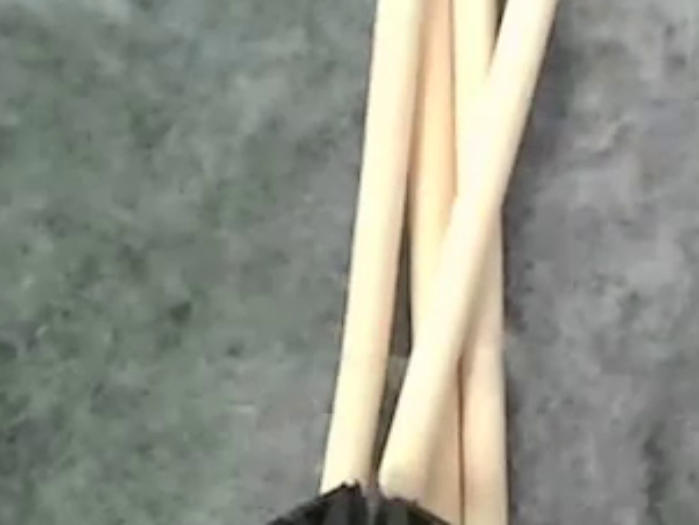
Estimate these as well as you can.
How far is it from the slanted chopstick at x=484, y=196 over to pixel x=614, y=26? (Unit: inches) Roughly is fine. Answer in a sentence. The segment joining the slanted chopstick at x=484, y=196 and pixel x=614, y=26 has a length of 1 inch.
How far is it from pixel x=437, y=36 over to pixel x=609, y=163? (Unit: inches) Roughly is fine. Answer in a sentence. The segment joining pixel x=437, y=36 and pixel x=609, y=163 has a length of 1 inch.
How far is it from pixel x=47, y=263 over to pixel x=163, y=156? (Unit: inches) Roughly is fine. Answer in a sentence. The segment joining pixel x=47, y=263 and pixel x=163, y=156 has a length of 1 inch.
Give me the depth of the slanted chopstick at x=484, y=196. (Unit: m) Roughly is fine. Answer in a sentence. The camera is separated from the slanted chopstick at x=484, y=196 by 0.14 meters.
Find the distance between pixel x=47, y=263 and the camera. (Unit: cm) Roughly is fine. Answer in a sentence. Relative to the camera, pixel x=47, y=263 sits at a depth of 15 centimeters.
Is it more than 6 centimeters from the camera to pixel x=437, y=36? yep
